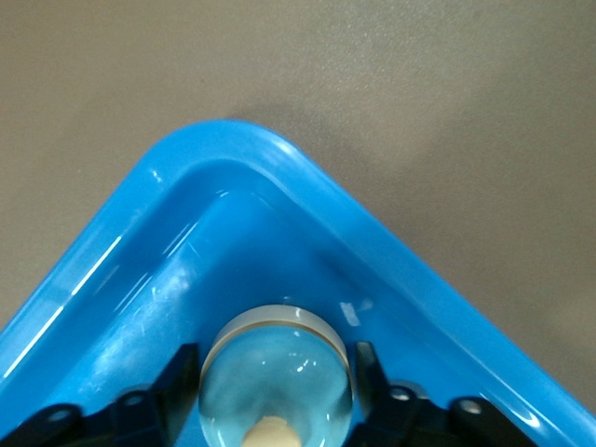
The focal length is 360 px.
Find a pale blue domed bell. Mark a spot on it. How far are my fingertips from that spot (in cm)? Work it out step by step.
Where the fingertips would meet: at (276, 356), depth ≈ 16.4 cm
Pale blue domed bell: at (277, 376), depth ≈ 12.2 cm
Forward = object depth − fingertip depth = 12.2 − 16.4 = -4.2 cm
Right of the fingertips ≈ 0.3 cm
Down from the fingertips ≈ -0.8 cm
Total distance = √(forward² + right² + down²) = √((-4.2)² + 0.3² + (-0.8)²) = 4.3 cm
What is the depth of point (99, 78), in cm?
14.1
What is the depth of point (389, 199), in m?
0.148
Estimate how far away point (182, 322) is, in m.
0.149
